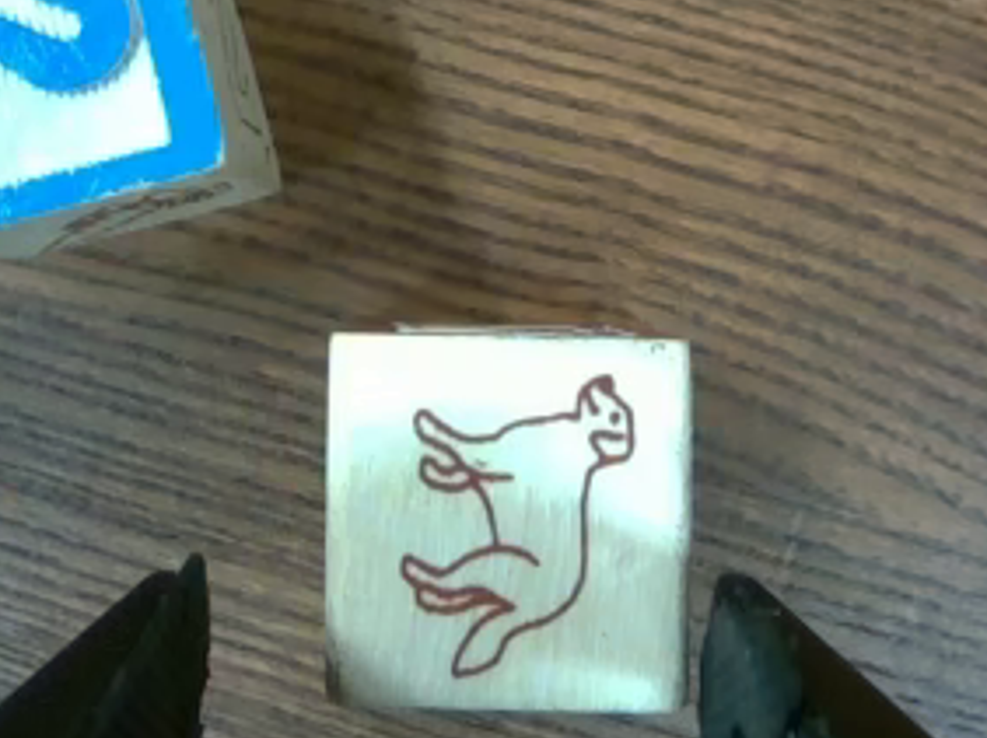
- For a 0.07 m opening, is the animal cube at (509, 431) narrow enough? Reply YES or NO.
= YES
